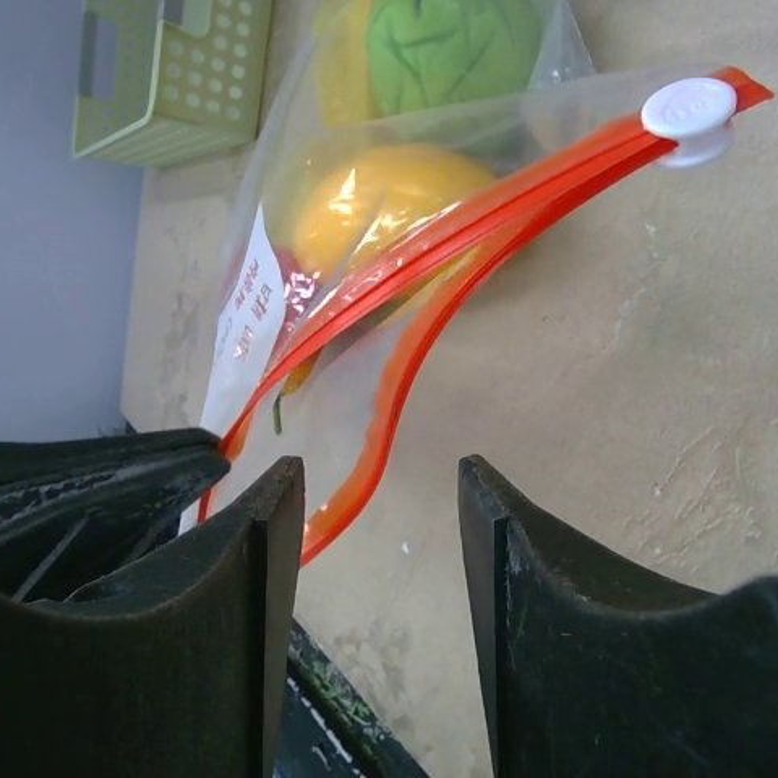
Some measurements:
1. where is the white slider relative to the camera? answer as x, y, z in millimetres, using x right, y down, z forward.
55, -51, 113
